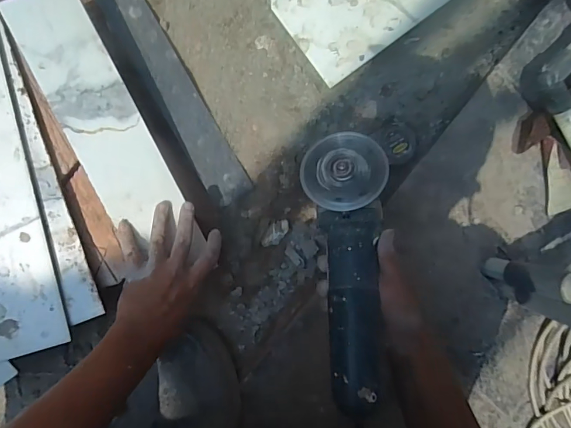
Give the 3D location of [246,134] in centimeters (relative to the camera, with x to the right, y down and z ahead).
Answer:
(-5.8, -11.5, 57.4)

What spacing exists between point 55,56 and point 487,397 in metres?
0.802

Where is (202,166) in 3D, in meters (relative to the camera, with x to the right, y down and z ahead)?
(-0.118, -0.068, 0.558)

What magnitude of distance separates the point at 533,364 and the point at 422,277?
0.843ft

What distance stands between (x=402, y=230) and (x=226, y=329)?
30.0 centimetres

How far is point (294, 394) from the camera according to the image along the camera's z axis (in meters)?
0.548

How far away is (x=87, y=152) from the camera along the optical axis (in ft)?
1.539

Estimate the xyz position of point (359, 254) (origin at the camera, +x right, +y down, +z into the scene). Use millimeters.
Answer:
(78, 42, 451)

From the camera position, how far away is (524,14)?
2.275ft

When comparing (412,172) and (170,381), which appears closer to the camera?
(170,381)

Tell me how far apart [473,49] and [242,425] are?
26.64 inches

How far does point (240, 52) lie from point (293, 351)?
0.430 meters

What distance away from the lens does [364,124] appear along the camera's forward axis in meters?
0.653

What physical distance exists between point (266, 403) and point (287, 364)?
5.5cm

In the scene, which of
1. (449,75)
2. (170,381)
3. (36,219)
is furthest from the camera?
(449,75)

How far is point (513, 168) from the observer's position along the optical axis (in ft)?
2.265

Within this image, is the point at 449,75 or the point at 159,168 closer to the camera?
the point at 159,168

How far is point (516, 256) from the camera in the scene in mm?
693

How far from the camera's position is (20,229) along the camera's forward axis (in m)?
0.443

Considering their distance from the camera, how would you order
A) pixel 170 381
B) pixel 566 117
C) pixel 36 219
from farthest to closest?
1. pixel 566 117
2. pixel 170 381
3. pixel 36 219

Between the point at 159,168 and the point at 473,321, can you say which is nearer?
the point at 159,168

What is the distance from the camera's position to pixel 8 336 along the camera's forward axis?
444 millimetres

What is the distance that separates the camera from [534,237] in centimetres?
70.8
